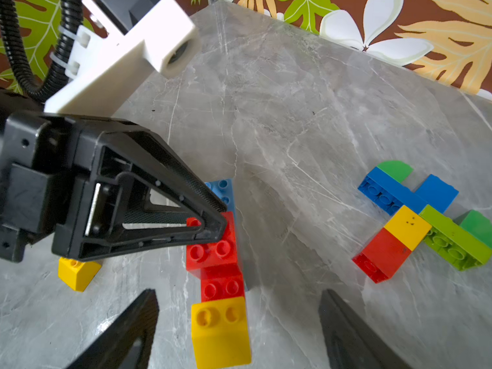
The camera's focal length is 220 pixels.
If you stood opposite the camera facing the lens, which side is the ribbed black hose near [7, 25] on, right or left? right
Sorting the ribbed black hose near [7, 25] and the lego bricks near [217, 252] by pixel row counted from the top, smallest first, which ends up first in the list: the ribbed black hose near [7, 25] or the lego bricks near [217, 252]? the ribbed black hose
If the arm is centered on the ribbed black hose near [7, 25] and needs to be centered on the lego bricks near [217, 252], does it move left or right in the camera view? right
